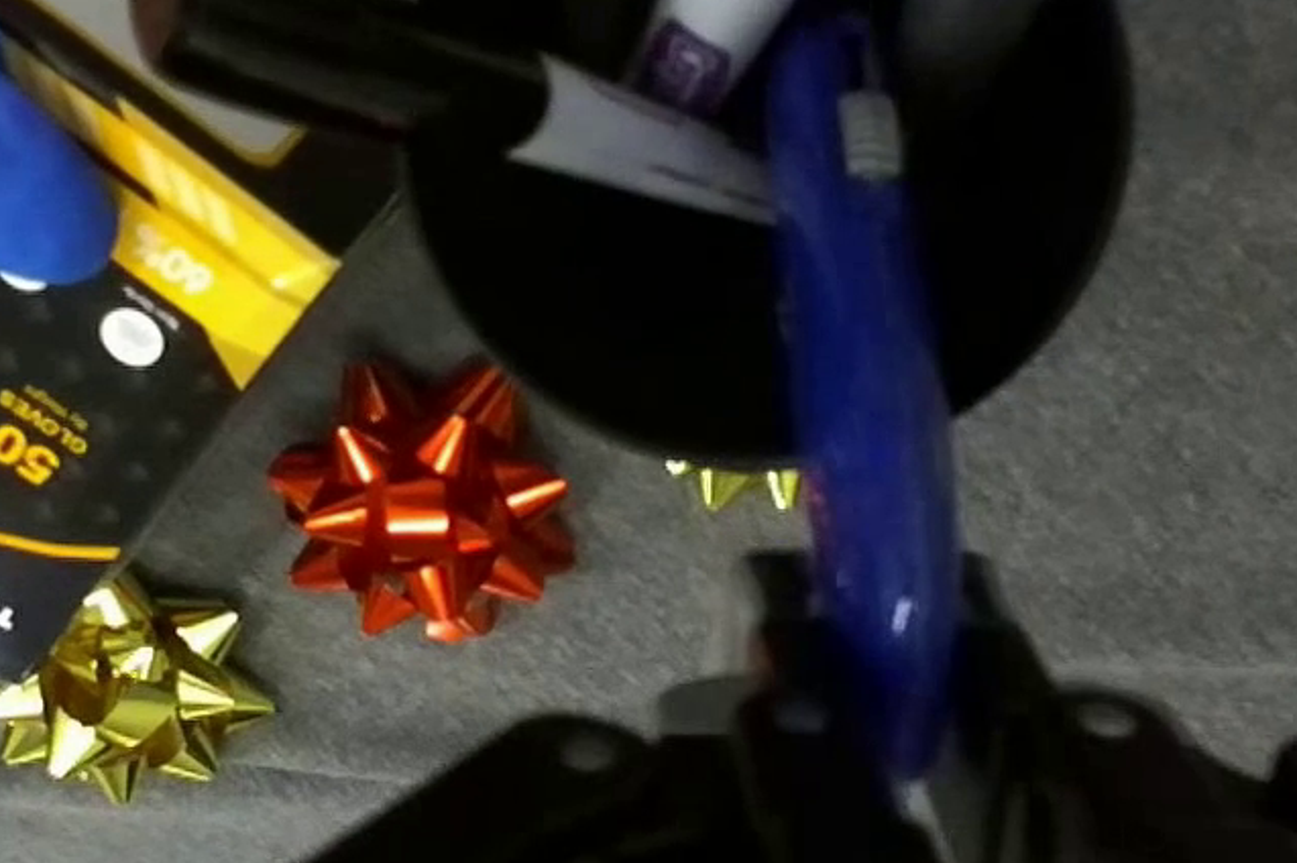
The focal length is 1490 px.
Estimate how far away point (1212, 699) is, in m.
0.329
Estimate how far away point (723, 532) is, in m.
0.327
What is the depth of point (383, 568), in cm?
31.8
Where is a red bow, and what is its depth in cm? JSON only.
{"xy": [422, 507], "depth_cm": 30.5}
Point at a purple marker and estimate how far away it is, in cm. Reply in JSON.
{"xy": [713, 29], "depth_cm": 17.1}
